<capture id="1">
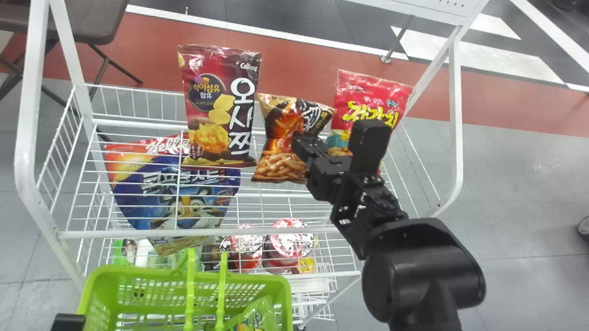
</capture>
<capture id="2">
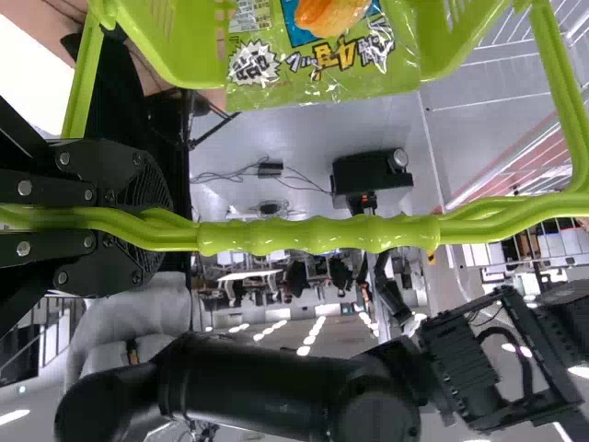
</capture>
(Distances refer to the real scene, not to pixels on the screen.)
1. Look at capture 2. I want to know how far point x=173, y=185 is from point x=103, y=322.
51.9 cm.
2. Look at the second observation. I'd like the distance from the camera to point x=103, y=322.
120.6 cm.
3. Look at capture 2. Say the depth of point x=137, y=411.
32.0 cm.
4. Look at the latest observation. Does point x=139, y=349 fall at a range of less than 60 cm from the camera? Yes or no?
No.
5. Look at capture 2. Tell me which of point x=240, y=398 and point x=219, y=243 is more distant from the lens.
Point x=240, y=398.
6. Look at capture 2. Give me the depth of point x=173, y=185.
128.3 cm.
